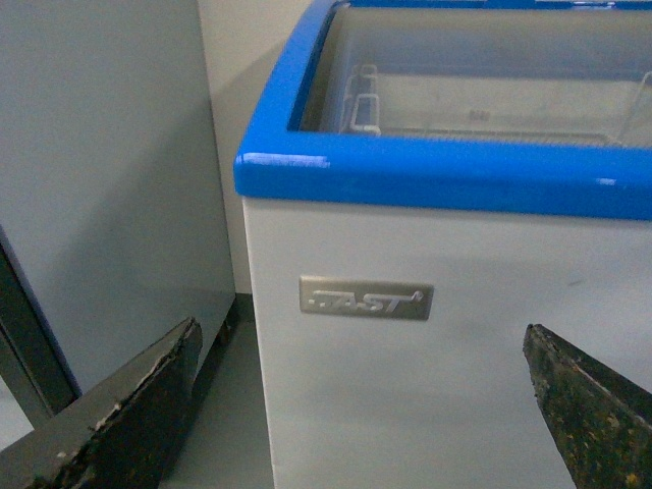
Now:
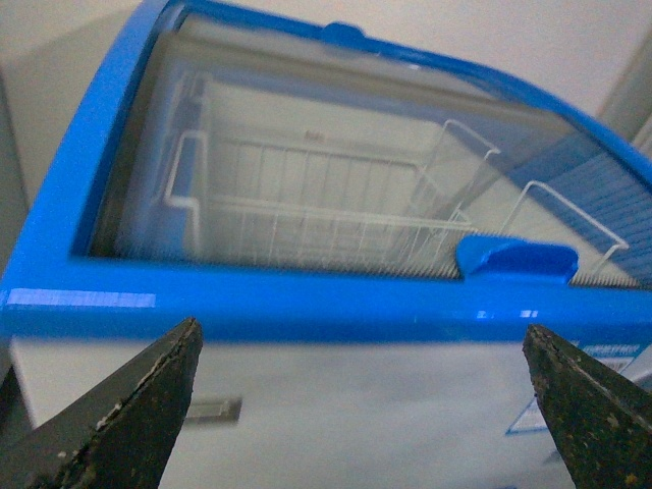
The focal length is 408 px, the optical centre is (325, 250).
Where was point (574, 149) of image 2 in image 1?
out of view
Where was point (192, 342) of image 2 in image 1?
on the gripper
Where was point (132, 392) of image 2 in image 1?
on the gripper
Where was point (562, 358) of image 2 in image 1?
on the gripper
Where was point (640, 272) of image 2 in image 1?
out of view
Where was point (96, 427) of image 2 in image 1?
on the gripper
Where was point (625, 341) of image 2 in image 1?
out of view
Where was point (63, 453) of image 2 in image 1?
on the gripper
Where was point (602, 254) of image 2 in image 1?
out of view
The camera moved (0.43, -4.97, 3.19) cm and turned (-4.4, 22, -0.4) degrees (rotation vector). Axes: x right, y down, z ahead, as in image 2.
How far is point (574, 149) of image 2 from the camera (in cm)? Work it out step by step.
In image 1: out of view, so can't triangulate
Estimated depth ≈ 51.1 cm
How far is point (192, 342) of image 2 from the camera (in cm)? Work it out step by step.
In image 1: it moves with the camera, so can't triangulate
Estimated depth ≈ 9.5 cm
